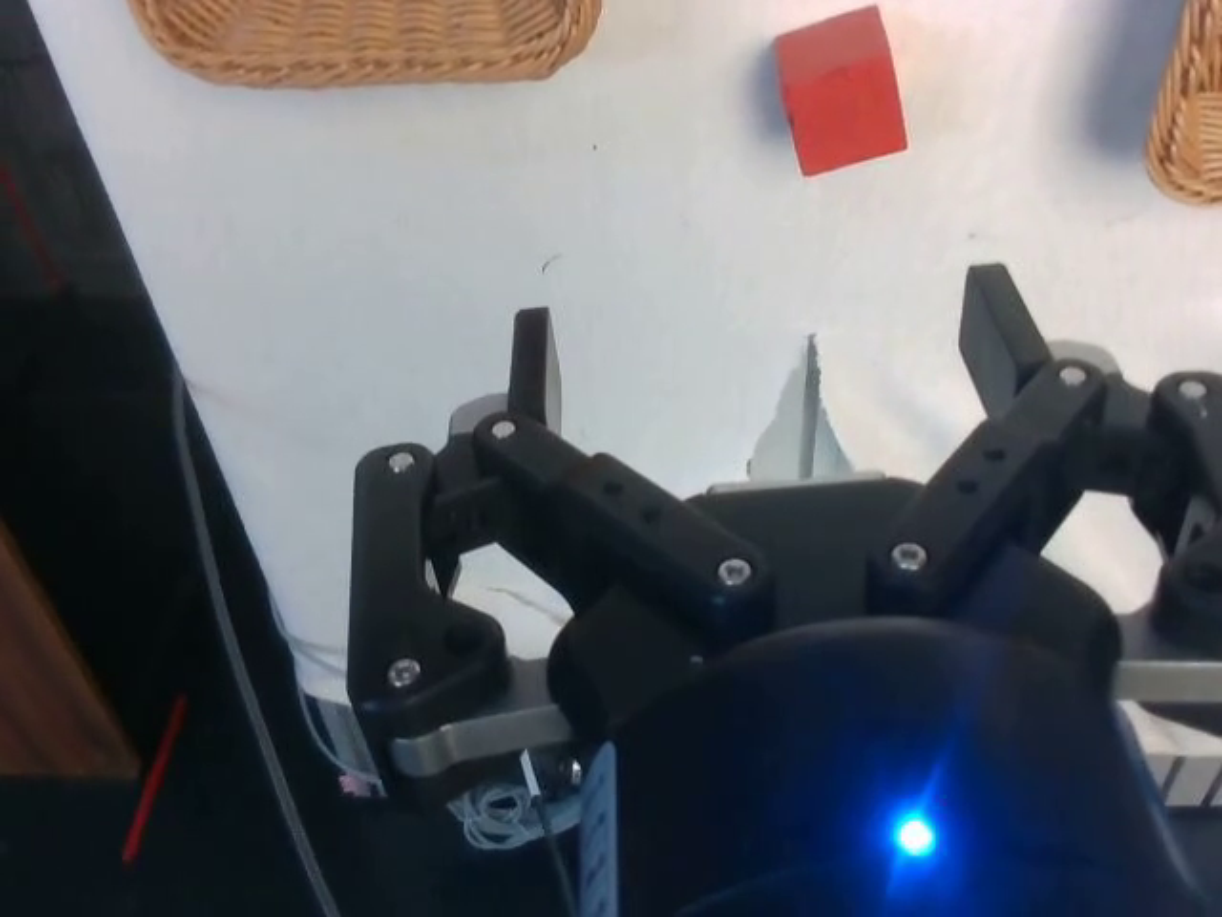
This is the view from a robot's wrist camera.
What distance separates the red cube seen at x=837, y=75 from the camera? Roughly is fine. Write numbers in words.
fifty centimetres
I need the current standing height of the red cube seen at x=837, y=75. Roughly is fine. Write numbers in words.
five centimetres
